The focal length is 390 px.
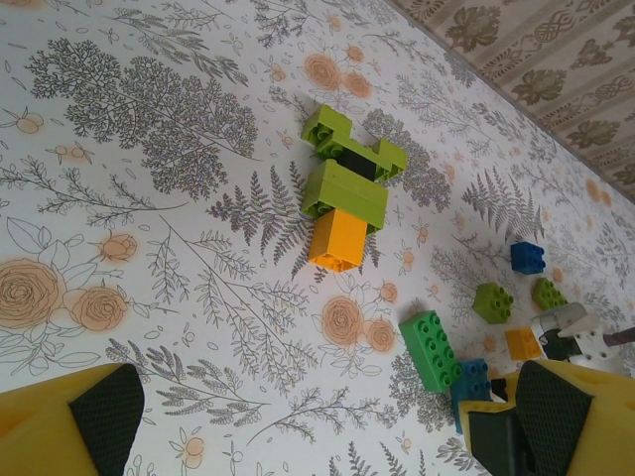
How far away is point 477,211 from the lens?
446mm

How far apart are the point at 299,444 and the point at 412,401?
0.112m

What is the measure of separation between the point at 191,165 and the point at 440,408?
0.297 m

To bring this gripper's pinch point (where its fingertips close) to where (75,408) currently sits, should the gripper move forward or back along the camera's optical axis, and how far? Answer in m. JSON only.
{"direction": "back", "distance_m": 0.023}

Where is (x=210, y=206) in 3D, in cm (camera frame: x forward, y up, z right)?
(28.5, 2.4, -8.1)

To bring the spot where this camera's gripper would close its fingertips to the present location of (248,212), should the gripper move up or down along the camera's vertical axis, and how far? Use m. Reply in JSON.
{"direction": "up", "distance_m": 0.054}

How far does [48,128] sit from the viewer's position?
0.799 feet

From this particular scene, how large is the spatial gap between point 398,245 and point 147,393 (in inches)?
9.54

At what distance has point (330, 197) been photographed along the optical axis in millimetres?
304

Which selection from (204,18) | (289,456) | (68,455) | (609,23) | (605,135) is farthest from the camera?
(605,135)

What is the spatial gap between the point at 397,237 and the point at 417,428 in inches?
6.69

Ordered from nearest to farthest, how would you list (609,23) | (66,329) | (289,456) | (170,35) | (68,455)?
(68,455) → (66,329) → (289,456) → (170,35) → (609,23)

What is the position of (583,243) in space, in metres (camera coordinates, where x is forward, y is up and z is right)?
(0.556, -0.007, 0.382)

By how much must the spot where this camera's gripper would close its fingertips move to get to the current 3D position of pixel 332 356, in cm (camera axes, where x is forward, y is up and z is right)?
(21.2, -5.9, 0.8)

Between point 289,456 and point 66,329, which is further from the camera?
point 289,456

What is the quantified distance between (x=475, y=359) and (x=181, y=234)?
0.940 feet

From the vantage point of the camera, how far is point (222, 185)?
295 mm

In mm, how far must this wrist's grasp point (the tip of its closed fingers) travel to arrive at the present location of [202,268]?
197

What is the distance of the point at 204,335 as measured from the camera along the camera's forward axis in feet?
0.855

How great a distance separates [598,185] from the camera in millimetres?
630

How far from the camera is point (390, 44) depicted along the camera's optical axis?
1.453 feet

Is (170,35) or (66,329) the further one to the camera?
(170,35)

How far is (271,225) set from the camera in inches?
12.09

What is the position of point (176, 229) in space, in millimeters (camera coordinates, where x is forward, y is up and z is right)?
(269, 6, -101)

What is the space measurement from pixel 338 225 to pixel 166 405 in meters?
0.170

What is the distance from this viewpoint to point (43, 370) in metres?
0.213

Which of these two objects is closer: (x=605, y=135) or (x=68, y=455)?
(x=68, y=455)
